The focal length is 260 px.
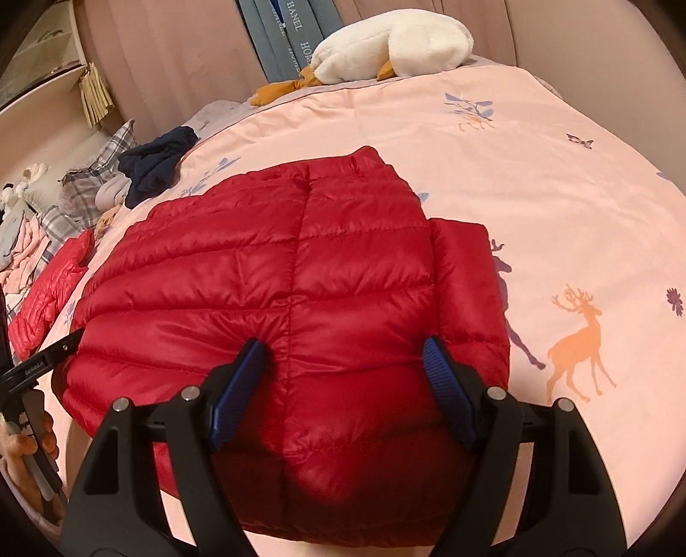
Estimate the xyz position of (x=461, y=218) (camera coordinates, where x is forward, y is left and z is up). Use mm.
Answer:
(195, -95, 44)

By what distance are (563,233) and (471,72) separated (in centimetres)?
55.1

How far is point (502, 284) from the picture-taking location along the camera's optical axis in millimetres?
144

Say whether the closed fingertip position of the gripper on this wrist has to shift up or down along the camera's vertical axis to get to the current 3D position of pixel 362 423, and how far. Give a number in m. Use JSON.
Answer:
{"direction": "down", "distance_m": 0.021}

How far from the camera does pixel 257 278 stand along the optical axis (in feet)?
0.401

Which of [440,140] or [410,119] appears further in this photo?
[410,119]

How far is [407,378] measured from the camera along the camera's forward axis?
102 mm

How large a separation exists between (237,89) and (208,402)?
1521 mm

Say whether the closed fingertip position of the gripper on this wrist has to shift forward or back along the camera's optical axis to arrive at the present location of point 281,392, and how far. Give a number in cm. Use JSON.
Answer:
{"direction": "back", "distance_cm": 2.8}

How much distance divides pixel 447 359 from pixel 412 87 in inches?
24.15

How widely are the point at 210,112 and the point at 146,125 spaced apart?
1.726 ft

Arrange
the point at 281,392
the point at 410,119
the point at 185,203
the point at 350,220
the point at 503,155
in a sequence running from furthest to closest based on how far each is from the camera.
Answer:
the point at 410,119
the point at 503,155
the point at 185,203
the point at 350,220
the point at 281,392

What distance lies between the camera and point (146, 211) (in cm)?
55.8

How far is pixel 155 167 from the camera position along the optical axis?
0.584 m

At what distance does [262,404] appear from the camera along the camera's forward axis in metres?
0.097

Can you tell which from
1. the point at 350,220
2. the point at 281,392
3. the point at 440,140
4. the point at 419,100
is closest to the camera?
the point at 281,392

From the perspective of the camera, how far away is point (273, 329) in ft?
0.375

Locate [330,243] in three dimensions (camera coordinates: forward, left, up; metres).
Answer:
(0.132, 0.007, 0.015)

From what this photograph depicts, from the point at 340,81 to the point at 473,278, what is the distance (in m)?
0.756

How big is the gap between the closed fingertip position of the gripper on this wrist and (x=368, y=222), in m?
0.066

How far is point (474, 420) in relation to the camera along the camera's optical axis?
62 mm

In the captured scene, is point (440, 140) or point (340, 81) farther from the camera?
point (340, 81)

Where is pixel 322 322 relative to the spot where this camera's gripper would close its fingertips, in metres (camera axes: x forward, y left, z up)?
(-0.016, 0.010, 0.015)

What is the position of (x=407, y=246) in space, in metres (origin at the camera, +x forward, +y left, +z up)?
(0.127, -0.031, 0.013)

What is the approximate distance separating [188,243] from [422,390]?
0.148m

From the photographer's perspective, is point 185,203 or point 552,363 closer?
point 552,363

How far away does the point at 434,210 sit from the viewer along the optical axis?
8.33 inches
